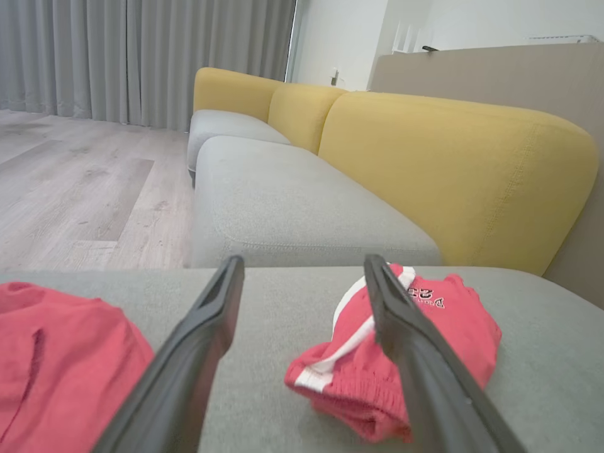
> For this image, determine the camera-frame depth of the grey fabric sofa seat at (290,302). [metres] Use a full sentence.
The grey fabric sofa seat at (290,302) has a depth from the camera of 0.354 m.
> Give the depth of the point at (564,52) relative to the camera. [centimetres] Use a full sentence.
Seen from the camera, the point at (564,52) lies at a depth of 86.0 cm.
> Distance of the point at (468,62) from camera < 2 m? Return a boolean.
True
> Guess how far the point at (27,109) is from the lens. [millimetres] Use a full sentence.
Relative to the camera, the point at (27,109) sits at a depth of 2811 mm.
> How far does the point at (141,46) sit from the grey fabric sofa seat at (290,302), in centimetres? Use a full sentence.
The grey fabric sofa seat at (290,302) and the point at (141,46) are 349.5 cm apart.
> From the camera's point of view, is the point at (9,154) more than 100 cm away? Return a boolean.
True
